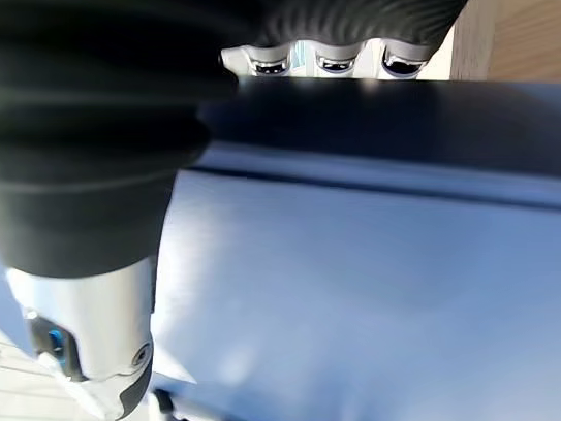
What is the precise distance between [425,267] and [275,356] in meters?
0.099

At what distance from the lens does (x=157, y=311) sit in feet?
0.524

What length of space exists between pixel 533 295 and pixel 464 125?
2.17 inches

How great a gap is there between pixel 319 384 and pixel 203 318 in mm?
74

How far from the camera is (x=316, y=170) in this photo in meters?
0.087

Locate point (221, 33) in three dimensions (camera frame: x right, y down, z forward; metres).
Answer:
(-0.012, -0.035, 0.064)

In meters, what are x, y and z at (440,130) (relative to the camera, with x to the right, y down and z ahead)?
(0.042, -0.021, 0.090)

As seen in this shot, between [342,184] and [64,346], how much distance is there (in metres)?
0.086

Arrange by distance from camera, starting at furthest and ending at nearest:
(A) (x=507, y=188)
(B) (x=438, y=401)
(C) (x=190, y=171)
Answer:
(B) (x=438, y=401)
(C) (x=190, y=171)
(A) (x=507, y=188)

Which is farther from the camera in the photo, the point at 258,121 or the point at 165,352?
the point at 165,352

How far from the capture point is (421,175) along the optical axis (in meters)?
0.084

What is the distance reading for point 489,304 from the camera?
0.354 feet

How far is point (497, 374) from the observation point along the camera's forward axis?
0.439ft

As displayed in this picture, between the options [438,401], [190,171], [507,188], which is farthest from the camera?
[438,401]

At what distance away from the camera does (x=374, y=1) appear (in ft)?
0.252

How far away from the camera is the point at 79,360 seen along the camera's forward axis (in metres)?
0.087

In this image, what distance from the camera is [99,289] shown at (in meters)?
0.078

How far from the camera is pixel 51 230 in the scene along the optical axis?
0.073 meters

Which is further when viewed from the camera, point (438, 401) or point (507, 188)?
point (438, 401)

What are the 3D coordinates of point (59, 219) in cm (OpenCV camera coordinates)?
(-5.0, 0.2, 7.2)

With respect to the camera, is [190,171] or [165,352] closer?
[190,171]

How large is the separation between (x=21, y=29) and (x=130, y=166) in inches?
1.01

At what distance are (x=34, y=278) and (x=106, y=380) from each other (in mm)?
38
